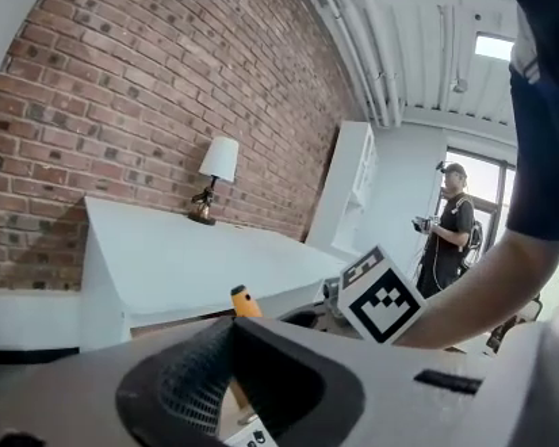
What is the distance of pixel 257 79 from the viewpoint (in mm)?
1002

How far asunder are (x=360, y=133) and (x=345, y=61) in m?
0.86

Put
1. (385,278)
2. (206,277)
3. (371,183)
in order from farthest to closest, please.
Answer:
(371,183), (206,277), (385,278)

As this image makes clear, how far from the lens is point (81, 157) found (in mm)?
457

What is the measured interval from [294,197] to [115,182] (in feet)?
4.37

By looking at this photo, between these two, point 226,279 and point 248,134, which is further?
point 248,134

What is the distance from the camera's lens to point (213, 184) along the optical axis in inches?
34.48

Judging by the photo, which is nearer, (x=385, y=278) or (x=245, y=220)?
(x=385, y=278)

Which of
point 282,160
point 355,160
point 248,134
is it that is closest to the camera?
point 248,134

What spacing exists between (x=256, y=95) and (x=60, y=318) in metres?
1.44

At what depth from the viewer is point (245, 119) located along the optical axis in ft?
3.37

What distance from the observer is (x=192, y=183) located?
2.879ft

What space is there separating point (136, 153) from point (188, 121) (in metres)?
0.28

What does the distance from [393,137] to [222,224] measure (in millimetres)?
3025

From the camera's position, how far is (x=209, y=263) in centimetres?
45.1

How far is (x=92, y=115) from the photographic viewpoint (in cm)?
44.4

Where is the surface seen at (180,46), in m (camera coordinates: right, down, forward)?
(-0.360, -0.733, 0.605)

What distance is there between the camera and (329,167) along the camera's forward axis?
2137mm

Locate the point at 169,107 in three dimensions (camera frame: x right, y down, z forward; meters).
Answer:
(-0.419, -0.474, 0.669)

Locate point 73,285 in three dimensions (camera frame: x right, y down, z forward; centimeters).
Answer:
(-77.5, 25.5, 52.1)

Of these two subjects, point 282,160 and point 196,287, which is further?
point 282,160

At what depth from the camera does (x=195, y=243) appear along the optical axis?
556 millimetres

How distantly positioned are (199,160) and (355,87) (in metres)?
2.33
